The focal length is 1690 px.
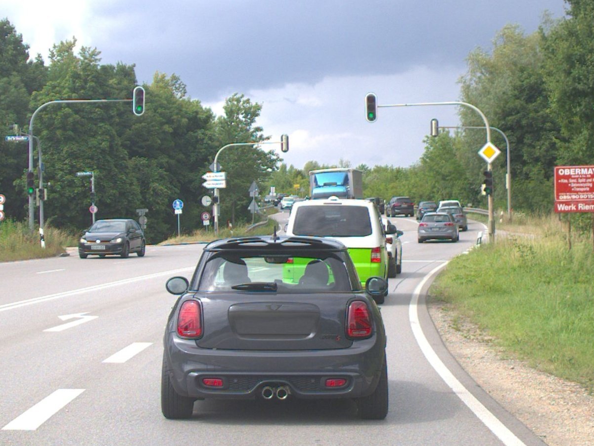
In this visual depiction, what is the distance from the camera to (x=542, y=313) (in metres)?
26.2

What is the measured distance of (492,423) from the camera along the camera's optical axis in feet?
42.5

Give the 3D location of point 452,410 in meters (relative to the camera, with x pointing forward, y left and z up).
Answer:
(13.92, -1.28, -1.52)

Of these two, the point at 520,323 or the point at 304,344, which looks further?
the point at 520,323

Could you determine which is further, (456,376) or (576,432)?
(456,376)

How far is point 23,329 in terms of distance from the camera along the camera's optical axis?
2357cm

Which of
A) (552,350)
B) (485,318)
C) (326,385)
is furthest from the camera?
(485,318)

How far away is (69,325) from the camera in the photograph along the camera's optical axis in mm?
24940

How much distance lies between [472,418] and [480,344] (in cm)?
810

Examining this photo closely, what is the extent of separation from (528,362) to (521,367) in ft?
1.56

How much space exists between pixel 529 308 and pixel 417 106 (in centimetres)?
3445

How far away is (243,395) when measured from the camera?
40.1ft

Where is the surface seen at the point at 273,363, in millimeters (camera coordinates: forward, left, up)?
(12139, 171, -999)

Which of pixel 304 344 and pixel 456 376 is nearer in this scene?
pixel 304 344

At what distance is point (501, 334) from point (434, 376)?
6546 mm

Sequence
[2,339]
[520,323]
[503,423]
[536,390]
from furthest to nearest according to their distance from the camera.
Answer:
[520,323], [2,339], [536,390], [503,423]

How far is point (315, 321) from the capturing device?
12317 mm

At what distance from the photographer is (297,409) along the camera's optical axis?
12121 mm

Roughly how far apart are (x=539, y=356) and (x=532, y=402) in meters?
4.34

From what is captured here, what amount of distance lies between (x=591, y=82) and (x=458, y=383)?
42.2 meters

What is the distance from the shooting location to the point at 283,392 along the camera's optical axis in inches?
515

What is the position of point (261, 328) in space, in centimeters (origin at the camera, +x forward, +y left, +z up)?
(1226, 25, -76)

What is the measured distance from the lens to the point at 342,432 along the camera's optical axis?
1240 centimetres
